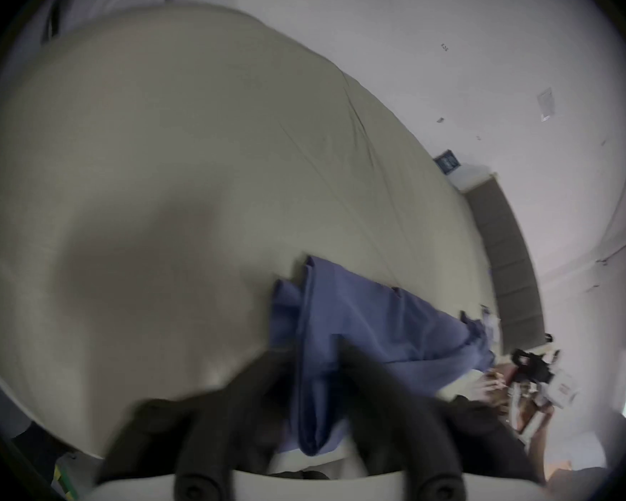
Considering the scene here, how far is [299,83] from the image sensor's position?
0.292m

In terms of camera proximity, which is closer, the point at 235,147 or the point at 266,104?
the point at 235,147

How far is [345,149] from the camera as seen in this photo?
0.305 metres

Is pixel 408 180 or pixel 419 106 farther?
pixel 419 106

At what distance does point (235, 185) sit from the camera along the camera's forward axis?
15.8cm

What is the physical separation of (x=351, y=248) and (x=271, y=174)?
0.392ft

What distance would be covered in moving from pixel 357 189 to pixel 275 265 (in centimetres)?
18.8

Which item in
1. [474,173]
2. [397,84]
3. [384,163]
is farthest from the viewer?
[474,173]

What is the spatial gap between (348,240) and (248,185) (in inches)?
4.96

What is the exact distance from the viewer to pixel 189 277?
0.377 feet

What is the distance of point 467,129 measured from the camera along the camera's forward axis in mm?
855

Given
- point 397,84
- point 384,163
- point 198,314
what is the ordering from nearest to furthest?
1. point 198,314
2. point 384,163
3. point 397,84

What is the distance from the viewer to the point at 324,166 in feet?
0.815

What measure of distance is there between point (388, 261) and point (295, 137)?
0.207 m

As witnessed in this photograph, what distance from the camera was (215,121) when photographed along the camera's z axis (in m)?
0.160

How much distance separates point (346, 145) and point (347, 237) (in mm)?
184

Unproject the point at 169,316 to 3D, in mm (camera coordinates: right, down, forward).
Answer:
(-87, 40, 99)

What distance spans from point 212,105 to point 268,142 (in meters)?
0.076

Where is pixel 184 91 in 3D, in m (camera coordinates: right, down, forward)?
(-0.138, -0.167, 0.142)

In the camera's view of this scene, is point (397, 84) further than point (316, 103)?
Yes

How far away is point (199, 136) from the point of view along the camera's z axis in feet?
0.476

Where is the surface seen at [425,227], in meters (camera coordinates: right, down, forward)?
(0.271, -0.056, 0.440)

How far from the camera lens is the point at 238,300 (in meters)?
0.132
